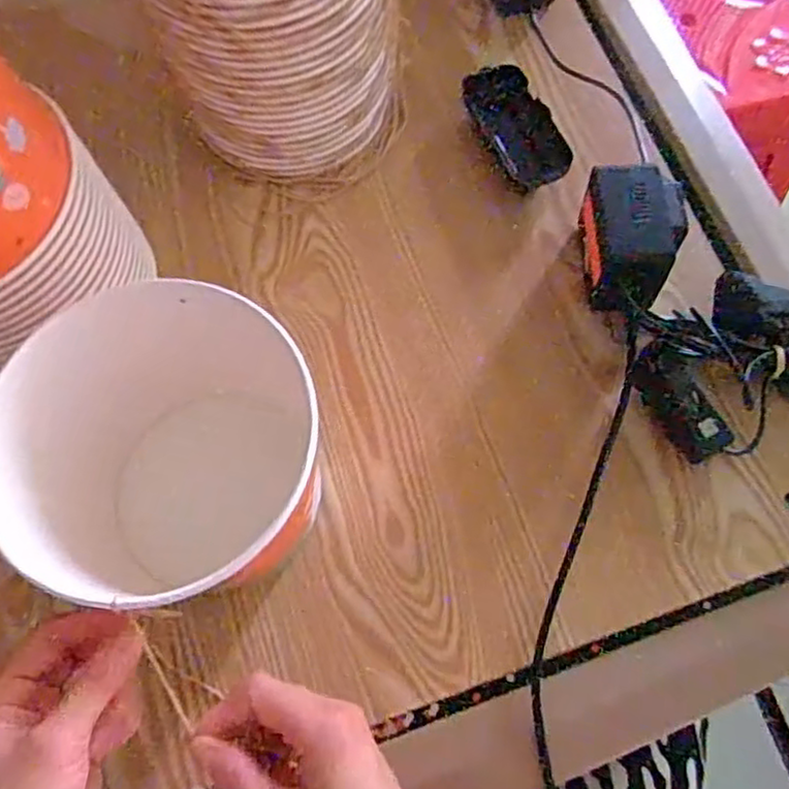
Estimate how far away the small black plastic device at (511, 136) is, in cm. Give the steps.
Edges: (479, 69), (552, 183)
True size ≈ 10.6 cm
Apparent size = √((552 − 479)² + (183 − 69)²) = 135 px
Focal length ≈ 720 px
Distance = focal length × true size ÷ apparent size = 720 × 10.6 ÷ 135 = 56.5 cm
